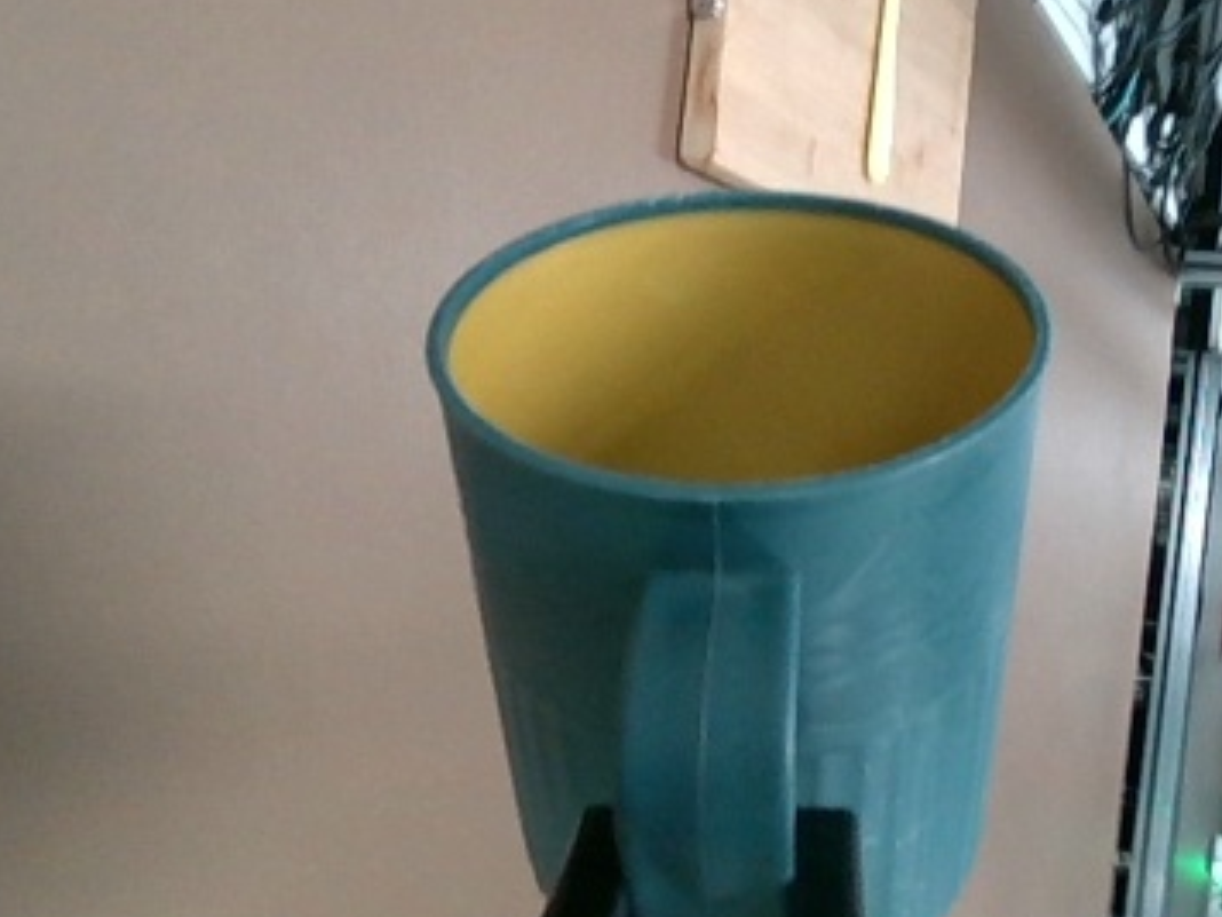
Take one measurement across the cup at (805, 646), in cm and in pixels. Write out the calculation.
Physical size ≈ 6.9 cm
Opposite edges: (497, 709), (1012, 604)
Size in the image = sqrt((1012 - 497)^2 + (709 - 604)^2) = 526 px
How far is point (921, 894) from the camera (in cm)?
18.1
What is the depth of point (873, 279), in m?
0.202
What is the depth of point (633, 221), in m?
0.197
